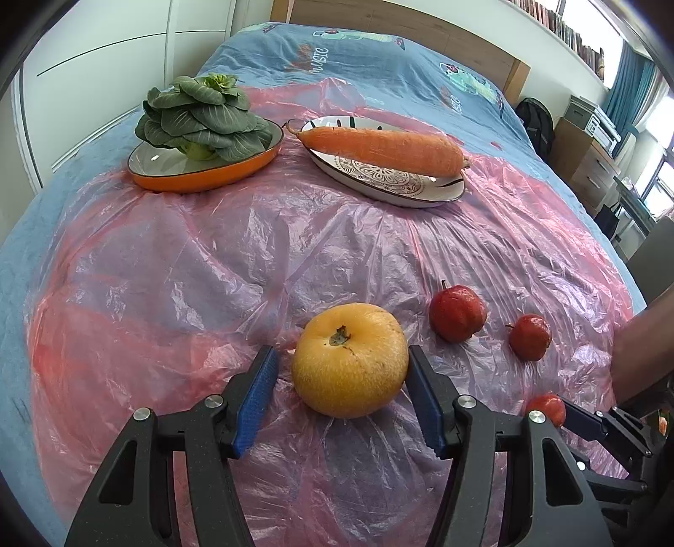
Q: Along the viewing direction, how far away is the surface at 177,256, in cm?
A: 12.8 centimeters
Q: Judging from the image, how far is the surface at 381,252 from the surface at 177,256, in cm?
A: 12.8 centimeters
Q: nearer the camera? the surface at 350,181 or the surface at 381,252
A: the surface at 381,252
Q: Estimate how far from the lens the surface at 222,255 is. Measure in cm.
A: 14.0 centimeters
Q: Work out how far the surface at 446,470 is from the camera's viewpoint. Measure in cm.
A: 9.6 centimeters
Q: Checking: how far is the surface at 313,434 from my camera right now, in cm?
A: 9.8 centimeters
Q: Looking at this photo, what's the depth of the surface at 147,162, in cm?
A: 17.8 centimeters
